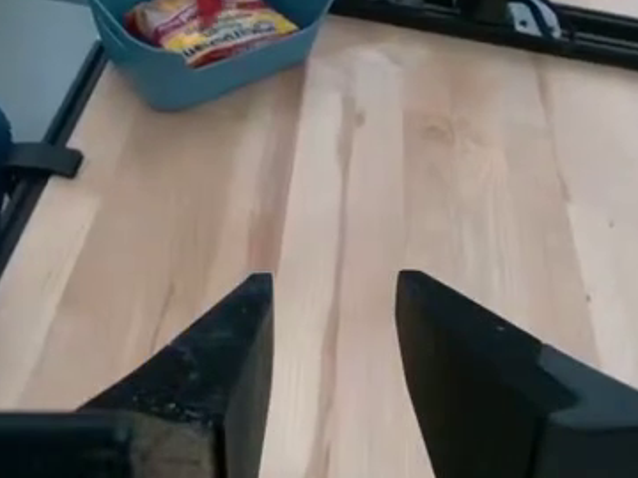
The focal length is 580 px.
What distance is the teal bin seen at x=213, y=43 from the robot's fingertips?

40 centimetres

